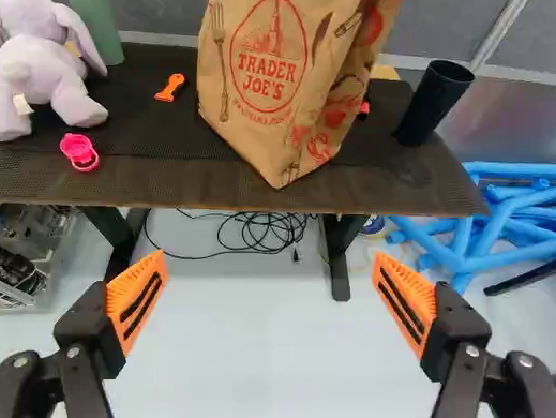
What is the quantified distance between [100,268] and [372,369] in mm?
1100

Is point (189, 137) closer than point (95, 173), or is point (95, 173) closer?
point (95, 173)

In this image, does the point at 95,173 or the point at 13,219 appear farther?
the point at 13,219

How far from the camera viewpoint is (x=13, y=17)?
1.427 ft

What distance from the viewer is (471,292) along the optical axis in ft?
3.82

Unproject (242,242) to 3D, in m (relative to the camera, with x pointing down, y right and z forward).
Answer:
(0.151, -0.162, 1.146)

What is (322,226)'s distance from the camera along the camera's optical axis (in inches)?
49.11

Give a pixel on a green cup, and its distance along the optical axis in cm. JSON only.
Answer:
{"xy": [96, 24], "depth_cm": 58.8}

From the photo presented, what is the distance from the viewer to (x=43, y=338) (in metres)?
0.83

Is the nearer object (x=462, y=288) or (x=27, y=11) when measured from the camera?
(x=27, y=11)

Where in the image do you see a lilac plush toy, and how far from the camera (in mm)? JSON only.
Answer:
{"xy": [29, 76], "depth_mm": 434}

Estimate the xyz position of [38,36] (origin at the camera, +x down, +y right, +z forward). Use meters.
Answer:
(-0.333, -0.465, 0.460)

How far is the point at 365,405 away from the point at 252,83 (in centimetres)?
103.1

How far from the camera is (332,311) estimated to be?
102.7 centimetres

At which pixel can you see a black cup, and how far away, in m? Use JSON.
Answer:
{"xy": [435, 101], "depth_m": 0.528}

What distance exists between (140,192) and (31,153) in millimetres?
247

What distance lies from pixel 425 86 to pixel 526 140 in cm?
121.4

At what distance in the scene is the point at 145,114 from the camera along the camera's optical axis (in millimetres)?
584

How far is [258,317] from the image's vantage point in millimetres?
974

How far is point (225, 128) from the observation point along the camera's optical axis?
1.737 ft
